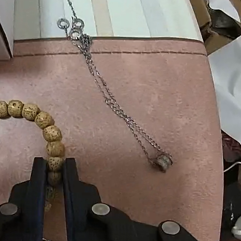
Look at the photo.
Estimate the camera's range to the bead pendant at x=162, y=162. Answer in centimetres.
about 14.3 centimetres

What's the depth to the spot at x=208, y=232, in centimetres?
about 15.4 centimetres

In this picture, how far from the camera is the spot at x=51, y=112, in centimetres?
about 12.9 centimetres

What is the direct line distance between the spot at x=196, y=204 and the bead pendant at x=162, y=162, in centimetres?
about 4.6 centimetres

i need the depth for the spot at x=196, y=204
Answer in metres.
about 0.152 metres

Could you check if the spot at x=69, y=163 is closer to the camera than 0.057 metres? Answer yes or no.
no

